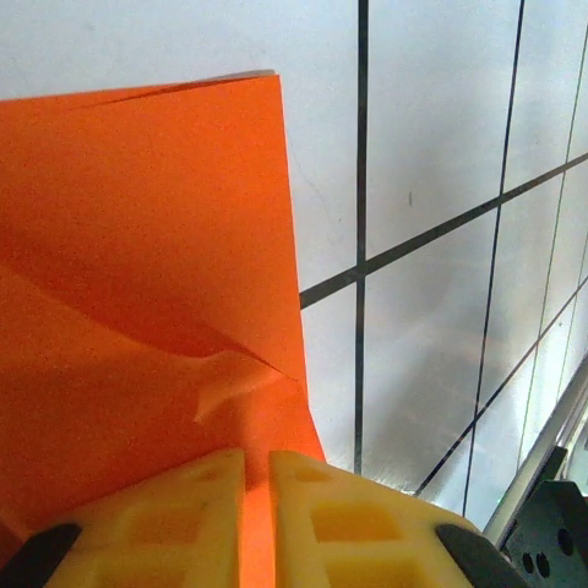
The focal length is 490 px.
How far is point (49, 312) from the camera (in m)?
0.062
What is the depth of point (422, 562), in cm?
5.7
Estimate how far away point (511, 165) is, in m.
0.187
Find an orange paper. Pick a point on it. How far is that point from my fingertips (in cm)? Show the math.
Where the fingertips would meet: at (253, 473), depth ≈ 9.4 cm
Orange paper: at (79, 324), depth ≈ 6.5 cm
Forward = object depth - fingertip depth = 6.5 - 9.4 = -2.9 cm
Right of the fingertips ≈ -2.4 cm
Down from the fingertips ≈ -3.1 cm
Straight-line distance = √(forward² + right² + down²) = √((-2.9)² + (-2.4)² + (-3.1)²) = 4.9 cm
